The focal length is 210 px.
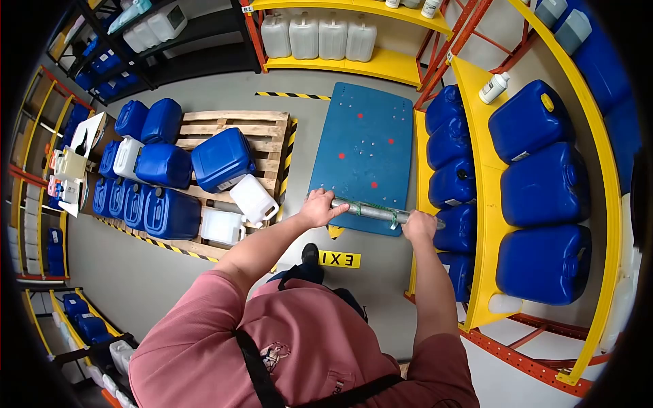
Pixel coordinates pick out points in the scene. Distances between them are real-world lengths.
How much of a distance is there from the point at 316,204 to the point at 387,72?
5.559 ft

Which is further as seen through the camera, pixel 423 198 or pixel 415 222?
pixel 423 198

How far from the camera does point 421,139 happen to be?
1472 mm

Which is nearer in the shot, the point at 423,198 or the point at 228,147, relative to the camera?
the point at 228,147

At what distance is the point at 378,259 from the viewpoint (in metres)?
1.328

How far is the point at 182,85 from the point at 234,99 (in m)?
0.986

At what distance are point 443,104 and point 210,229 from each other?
174.6 centimetres

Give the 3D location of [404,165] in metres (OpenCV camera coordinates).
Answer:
(0.519, -0.237, 1.368)

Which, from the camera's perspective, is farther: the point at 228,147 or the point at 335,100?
the point at 335,100

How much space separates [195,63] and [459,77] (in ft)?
8.920

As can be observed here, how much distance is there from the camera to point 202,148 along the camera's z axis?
1.143 metres

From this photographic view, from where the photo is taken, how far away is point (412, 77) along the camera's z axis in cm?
159.3

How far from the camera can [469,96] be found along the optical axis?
786mm

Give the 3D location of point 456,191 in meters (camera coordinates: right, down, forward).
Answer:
(0.724, -0.048, 1.034)

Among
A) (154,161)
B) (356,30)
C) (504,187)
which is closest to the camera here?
(504,187)

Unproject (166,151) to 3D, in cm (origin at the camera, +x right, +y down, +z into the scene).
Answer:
(-113.8, -34.1, 111.0)

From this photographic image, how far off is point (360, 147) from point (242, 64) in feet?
4.998

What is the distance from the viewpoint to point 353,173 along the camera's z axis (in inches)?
52.70

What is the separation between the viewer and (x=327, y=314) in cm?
32.5

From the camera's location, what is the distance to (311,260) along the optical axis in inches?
52.58

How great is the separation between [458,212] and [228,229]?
4.517ft

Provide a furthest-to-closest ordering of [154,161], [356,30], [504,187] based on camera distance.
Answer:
[356,30], [154,161], [504,187]

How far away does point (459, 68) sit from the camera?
816mm
